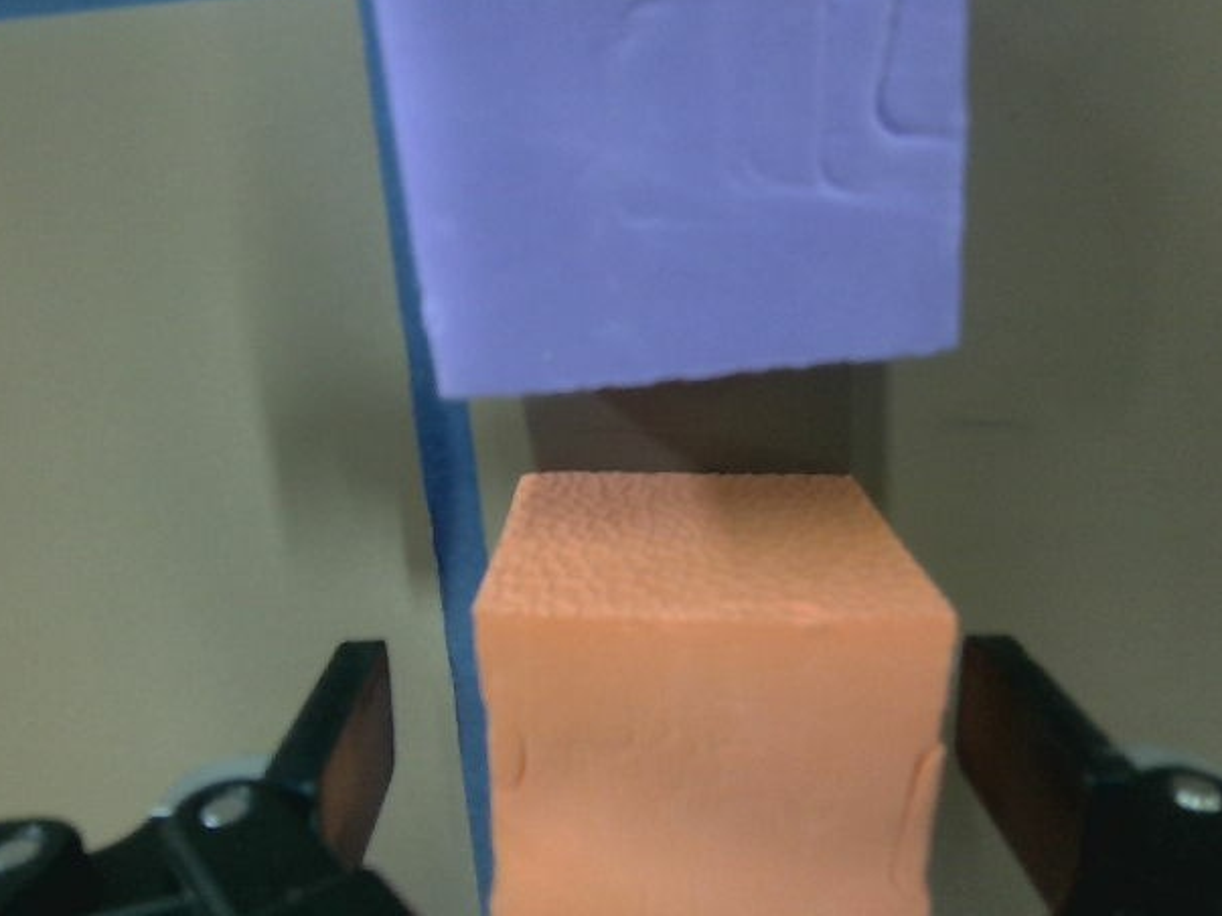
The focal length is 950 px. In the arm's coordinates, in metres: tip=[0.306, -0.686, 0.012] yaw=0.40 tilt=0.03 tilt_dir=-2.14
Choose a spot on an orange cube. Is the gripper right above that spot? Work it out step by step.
Orange cube: pixel (712, 696)
Going straight down, the gripper lands at: (674, 656)
Error right in the picture ~ 0.004 m
Error up in the picture ~ 0.014 m (measured parallel to the ground, though from here the point appears below the landing spot)
Picture right, in the arm's axes = (cos(yaw), sin(yaw)) = (cos(0.40), sin(0.40)) = (0.921, 0.389)
Picture up, in the arm's axes = (-sin(yaw), cos(yaw)) = (-0.389, 0.921)
Move = error right * picture right + error up * picture up = 0.004 * (0.921, 0.389) + 0.014 * (-0.389, 0.921) = (-0.002, 0.014) m
Target = tip + move = (0.306, -0.686) + (-0.002, 0.014) = (0.304, -0.672) m
Distance to move = sqrt((-0.002)**2 + 0.014**2) = 0.014 m
Lined up (within 0.02 m)? 0.014 < 0.02, so yes
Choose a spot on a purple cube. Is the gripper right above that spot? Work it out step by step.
Purple cube: pixel (671, 169)
Going straight down, the gripper lands at: (674, 656)
Error right in the picture ~ -0.001 m
Error up in the picture ~ 0.077 m
Picture right, in the arm's axes = (cos(yaw), sin(yaw)) = (cos(0.40), sin(0.40)) = (0.921, 0.389)
Picture up, in the arm's axes = (-sin(yaw), cos(yaw)) = (-0.389, 0.921)
Move = error right * picture right + error up * picture up = -0.001 * (0.921, 0.389) + 0.077 * (-0.389, 0.921) = (-0.031, 0.071) m
Target = tip + move = (0.306, -0.686) + (-0.031, 0.071) = (0.275, -0.615) m
Distance to move = sqrt((-0.031)**2 + 0.071**2) = 0.077 m
Lined up (within 0.02 m)? 0.077 >= 0.02, so no
